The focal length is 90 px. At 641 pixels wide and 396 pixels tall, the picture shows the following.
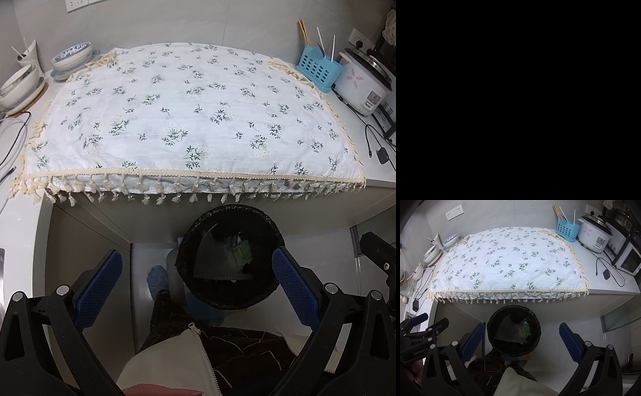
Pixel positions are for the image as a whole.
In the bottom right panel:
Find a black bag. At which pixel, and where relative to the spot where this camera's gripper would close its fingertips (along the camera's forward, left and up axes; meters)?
(511, 352), offset (0.311, 0.063, -0.255)

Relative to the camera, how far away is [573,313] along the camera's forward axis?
68.5cm

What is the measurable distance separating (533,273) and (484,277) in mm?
194

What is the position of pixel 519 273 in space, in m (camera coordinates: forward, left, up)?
(0.343, 0.012, 0.095)

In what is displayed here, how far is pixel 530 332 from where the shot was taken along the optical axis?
0.585 meters

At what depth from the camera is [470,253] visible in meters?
0.431

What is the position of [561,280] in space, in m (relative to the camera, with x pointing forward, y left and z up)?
(0.322, -0.146, 0.065)

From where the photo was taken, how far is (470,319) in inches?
28.42

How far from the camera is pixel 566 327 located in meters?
0.092

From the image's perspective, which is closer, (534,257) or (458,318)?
(534,257)

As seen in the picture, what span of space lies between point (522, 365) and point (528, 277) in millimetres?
961

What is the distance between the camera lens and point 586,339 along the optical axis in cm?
95.3

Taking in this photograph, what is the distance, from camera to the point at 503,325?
567 millimetres

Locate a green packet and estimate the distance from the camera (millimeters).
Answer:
(526, 328), 613 millimeters

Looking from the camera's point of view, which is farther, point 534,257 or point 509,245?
point 509,245

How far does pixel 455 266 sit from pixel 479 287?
257mm

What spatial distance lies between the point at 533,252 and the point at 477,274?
27.3cm

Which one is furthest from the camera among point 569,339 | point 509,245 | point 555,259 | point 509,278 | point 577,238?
point 577,238

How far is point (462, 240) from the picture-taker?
47.9 cm

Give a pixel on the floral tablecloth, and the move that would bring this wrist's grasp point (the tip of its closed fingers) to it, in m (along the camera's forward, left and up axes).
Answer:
[508, 263], offset (0.243, 0.061, 0.184)
